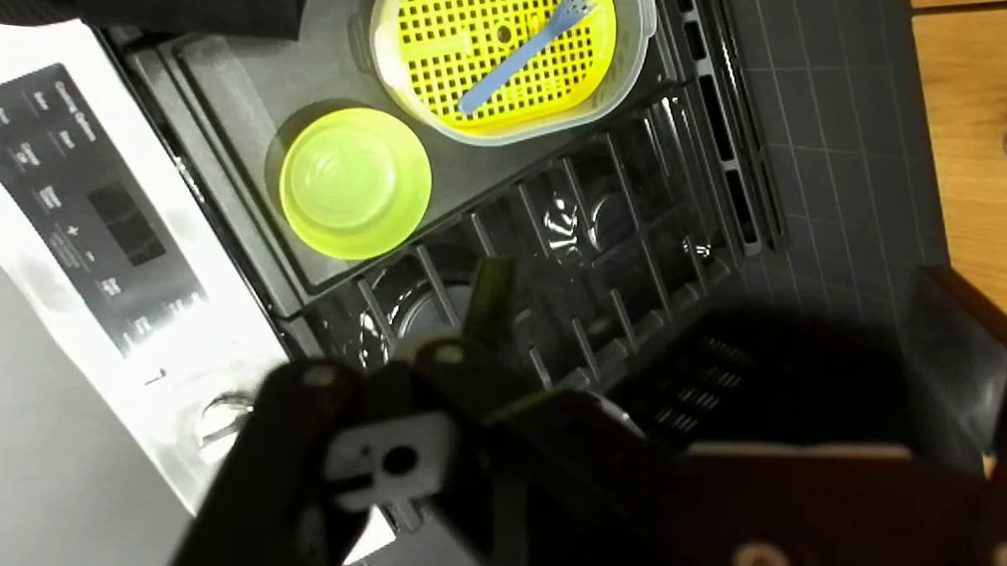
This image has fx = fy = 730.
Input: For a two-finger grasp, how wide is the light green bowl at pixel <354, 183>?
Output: approx. 12.1 centimetres
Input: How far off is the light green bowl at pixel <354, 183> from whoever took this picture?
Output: approx. 60.8 centimetres
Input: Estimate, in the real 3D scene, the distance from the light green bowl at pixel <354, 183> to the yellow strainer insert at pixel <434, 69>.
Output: approx. 11.6 centimetres
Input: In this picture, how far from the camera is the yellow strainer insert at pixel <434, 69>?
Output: approx. 61.2 centimetres
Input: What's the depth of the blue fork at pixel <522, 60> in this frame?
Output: approx. 65.7 centimetres
